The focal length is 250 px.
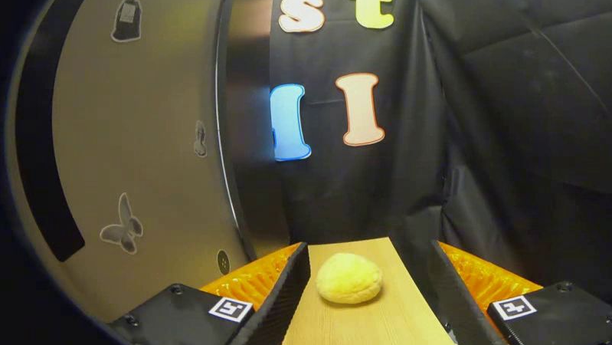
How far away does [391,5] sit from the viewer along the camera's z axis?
0.718 m

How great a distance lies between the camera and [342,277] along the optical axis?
501 mm

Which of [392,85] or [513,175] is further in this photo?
[392,85]

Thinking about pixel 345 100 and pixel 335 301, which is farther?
pixel 345 100

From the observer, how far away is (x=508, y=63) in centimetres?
35.2

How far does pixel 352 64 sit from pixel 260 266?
851 mm

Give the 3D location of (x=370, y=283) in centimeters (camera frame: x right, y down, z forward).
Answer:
(12.6, 28.6, 48.3)

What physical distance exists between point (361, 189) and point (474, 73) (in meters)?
0.596

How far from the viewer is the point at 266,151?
0.584 m

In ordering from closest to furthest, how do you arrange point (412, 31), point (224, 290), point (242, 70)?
point (224, 290) → point (242, 70) → point (412, 31)

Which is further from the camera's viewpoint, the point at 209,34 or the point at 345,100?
the point at 345,100

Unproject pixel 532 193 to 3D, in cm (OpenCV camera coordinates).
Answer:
(51.5, 8.0, 38.4)

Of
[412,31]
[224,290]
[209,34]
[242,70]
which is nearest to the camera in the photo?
[224,290]

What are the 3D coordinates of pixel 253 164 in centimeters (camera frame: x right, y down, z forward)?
(-10.4, -1.6, 46.8)

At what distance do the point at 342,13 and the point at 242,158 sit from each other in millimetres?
778

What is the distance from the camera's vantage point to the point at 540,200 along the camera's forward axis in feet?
1.180

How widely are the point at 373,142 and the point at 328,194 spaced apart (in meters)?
0.272

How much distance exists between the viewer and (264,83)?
22.37 inches

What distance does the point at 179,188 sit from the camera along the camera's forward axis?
25.2 cm

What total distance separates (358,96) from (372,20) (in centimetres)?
36.9

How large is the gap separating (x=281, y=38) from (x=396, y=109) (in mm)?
531

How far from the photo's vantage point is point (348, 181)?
34.62 inches

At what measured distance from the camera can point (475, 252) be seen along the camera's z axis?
588mm
